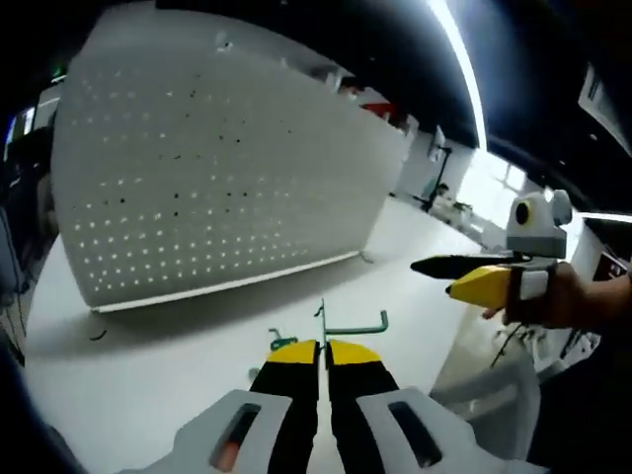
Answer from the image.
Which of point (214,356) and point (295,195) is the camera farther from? Comparing point (214,356) with point (295,195), the object at greater depth is point (295,195).
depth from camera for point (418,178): The scene depth at point (418,178) is 174.0 inches.
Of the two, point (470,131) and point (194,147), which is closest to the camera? Of point (470,131) and point (194,147), the lower depth value goes to point (194,147).
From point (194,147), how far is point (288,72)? distance from point (194,147) to point (288,72) is roughly 6.5 inches
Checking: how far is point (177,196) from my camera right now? In this image, the depth of point (177,196) is roughly 8.7 inches.
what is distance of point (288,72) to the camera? From the lens, point (288,72) is about 8.7 inches away.
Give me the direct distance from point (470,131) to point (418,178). Straight-line distance, point (470,131) to point (418,178): 73.4 inches.
